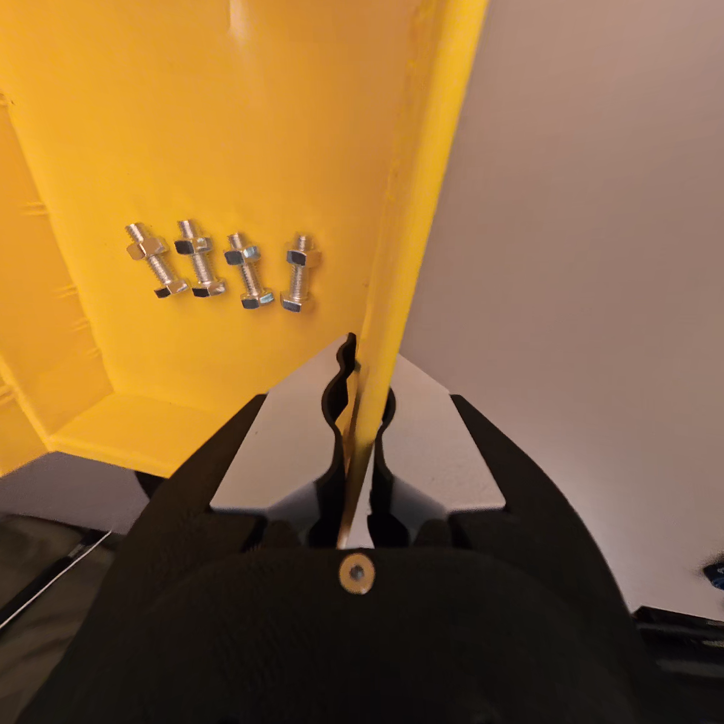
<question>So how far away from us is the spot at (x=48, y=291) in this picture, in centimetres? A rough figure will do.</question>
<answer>18 centimetres</answer>
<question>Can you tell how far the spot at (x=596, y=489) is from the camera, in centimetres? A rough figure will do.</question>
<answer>22 centimetres</answer>
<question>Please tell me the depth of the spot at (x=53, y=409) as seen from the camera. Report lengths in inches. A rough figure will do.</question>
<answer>8 inches</answer>
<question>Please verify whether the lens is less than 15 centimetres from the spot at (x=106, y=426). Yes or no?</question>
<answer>No</answer>
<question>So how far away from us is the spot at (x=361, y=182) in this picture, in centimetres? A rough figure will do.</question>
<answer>14 centimetres</answer>
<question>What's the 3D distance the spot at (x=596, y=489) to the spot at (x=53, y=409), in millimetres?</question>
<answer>372 millimetres</answer>
